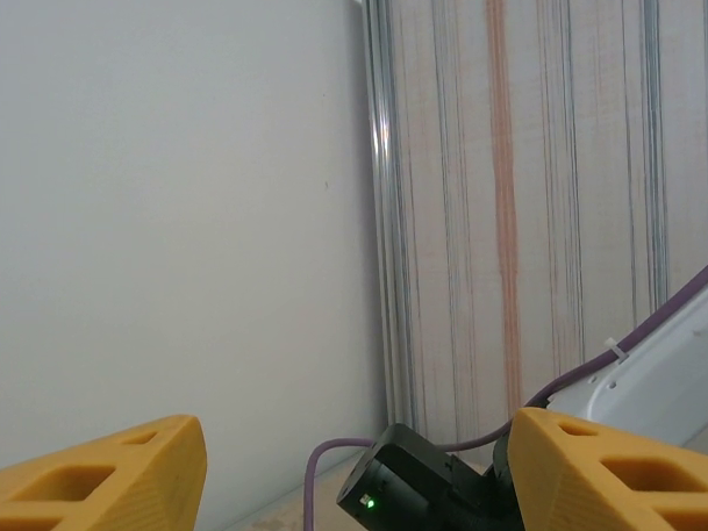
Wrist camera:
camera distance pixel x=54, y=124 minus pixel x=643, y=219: -0.103 meters
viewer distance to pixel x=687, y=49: 0.618 meters
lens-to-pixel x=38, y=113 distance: 0.551 meters
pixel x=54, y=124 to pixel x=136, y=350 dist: 0.316 meters
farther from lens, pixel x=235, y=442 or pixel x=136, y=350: pixel x=235, y=442
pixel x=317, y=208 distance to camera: 0.895 meters
